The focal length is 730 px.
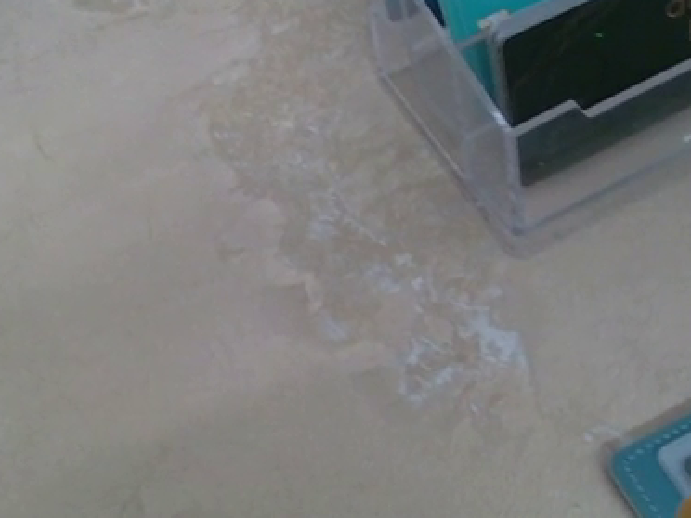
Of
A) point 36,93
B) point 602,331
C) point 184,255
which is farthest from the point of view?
point 36,93

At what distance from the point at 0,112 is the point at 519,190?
21.3cm

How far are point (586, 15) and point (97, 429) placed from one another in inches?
7.89

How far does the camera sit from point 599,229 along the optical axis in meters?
0.250

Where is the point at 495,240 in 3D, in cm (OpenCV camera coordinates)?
(5.0, -0.6, 25.1)

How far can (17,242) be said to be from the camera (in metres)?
0.264

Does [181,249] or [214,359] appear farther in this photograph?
[181,249]

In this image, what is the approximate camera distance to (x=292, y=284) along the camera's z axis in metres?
0.248

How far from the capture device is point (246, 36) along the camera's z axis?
305 mm

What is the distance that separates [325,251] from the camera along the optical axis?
0.831 feet

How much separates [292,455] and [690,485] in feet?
0.368

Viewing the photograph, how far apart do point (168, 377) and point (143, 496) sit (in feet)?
0.126

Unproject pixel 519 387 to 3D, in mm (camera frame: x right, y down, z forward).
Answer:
(53, 39, 226)

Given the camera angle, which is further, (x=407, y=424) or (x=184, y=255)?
(x=184, y=255)

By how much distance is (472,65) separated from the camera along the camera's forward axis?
22.7cm

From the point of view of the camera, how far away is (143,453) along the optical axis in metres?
0.223

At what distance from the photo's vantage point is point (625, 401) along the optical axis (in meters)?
0.222
